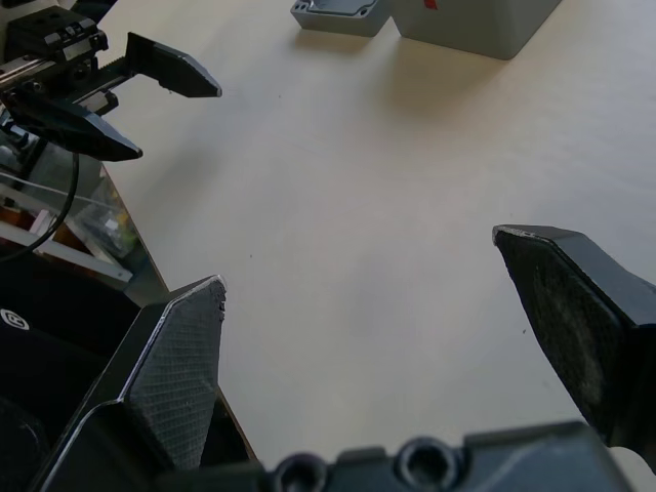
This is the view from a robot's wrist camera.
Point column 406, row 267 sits 19cm from the camera.
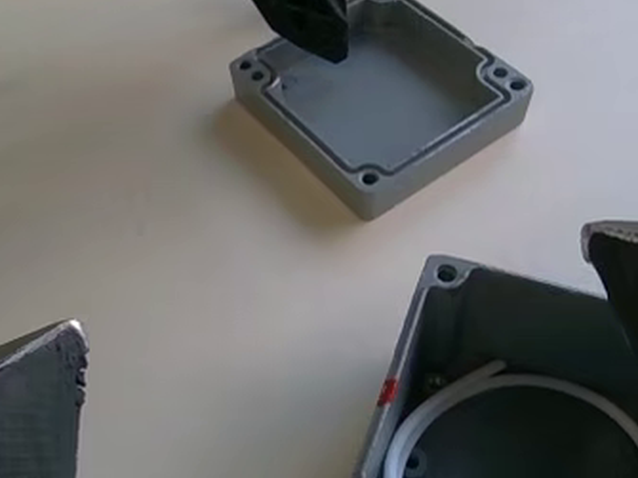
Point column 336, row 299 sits 24cm from the camera.
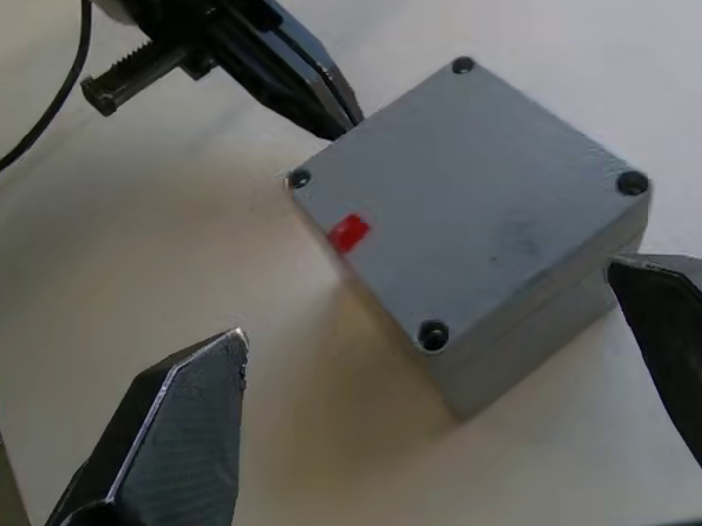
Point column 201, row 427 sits 8cm from the camera.
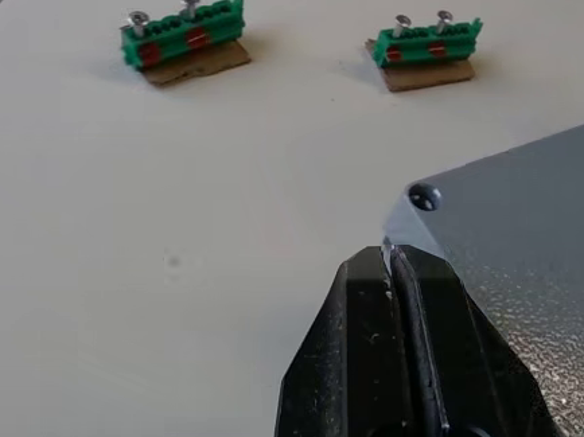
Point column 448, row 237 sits 11cm from the camera.
